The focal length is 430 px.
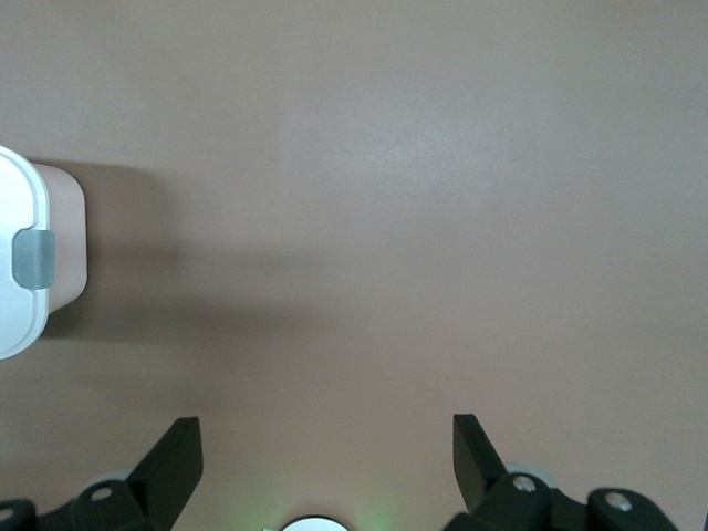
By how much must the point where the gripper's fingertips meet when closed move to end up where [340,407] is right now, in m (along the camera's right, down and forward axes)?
(-0.015, 0.163, 0.515)

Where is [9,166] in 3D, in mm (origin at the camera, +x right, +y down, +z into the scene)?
(-366, -106, 447)

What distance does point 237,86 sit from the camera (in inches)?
23.06

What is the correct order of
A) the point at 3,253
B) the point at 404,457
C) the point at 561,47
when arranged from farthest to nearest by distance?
the point at 404,457, the point at 561,47, the point at 3,253

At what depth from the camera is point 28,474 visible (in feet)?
2.232

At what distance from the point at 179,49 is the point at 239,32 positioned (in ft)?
0.276

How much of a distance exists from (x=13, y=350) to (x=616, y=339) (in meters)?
0.828

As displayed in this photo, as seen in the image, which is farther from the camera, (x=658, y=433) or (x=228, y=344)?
(x=658, y=433)

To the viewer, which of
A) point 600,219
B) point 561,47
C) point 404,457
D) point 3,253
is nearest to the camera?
point 3,253

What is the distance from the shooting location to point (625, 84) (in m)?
0.604

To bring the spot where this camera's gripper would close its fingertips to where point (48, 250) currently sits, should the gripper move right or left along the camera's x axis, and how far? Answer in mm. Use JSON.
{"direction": "left", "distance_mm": 339}

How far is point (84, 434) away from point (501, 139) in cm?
78.3

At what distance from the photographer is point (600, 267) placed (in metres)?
0.652

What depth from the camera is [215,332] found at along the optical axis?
0.649 metres

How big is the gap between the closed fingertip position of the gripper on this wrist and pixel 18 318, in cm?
48.0

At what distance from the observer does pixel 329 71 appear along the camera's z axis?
1.924 ft

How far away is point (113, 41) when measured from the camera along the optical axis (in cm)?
57.0

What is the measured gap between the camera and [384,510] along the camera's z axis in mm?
716

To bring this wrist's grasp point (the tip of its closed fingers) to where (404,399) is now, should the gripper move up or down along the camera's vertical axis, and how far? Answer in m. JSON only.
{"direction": "down", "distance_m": 0.151}

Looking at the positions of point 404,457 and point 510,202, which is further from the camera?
point 404,457

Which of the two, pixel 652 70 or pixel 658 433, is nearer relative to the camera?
pixel 652 70

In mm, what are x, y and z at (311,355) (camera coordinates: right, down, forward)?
(-70, 136, 661)

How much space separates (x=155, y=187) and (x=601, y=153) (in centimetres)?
64.6

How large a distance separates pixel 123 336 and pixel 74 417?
0.160m

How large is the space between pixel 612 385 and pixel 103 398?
811 mm

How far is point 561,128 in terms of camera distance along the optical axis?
0.612 meters

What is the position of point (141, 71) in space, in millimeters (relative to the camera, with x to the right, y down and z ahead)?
(-294, -267, 578)
